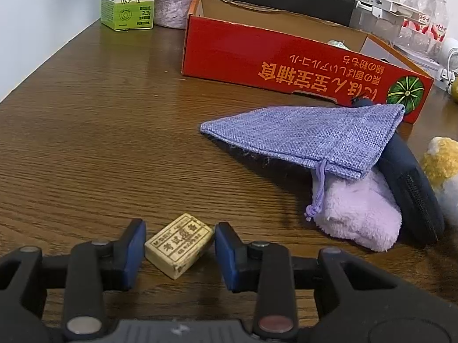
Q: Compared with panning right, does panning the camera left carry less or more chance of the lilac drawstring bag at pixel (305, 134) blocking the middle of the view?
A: Less
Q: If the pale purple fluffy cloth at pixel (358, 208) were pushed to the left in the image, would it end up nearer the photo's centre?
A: Yes
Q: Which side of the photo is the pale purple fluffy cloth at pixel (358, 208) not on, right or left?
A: Left
